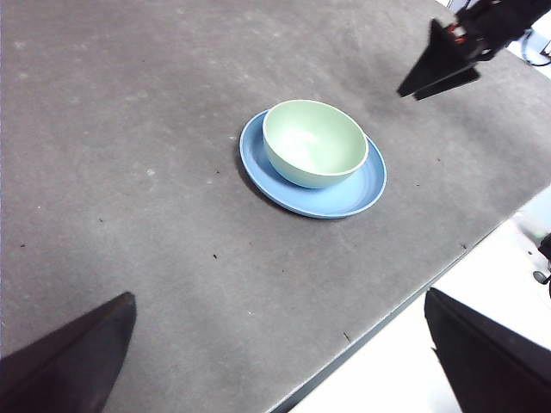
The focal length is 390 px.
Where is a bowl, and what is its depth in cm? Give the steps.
Location: (316, 145)
Endpoints: (264, 144), (368, 144)
Size in pixels = 368 - 264 = 104 px
Real size: about 13.6 cm
Distance = focal length * real size / size in pixels = 390 * 13.6 / 104 = 51.0 cm
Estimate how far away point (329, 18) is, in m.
0.833
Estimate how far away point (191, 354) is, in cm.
35.1
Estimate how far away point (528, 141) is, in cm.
70.6
